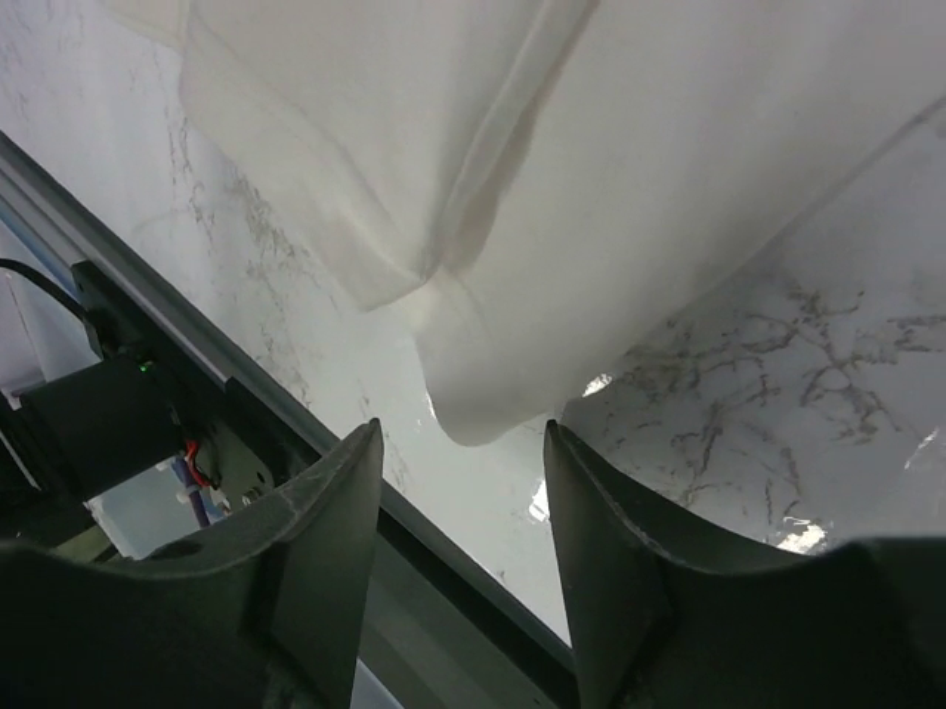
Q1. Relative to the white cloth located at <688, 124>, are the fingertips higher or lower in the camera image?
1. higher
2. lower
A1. 2. lower

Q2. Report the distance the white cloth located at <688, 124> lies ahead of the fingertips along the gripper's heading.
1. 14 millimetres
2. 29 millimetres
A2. 1. 14 millimetres

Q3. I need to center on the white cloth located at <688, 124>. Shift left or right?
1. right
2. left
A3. 1. right

